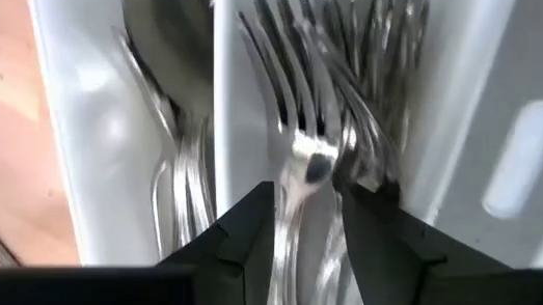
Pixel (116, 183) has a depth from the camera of 143 mm.
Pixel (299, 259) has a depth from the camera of 135 mm.
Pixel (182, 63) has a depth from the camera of 127 mm.
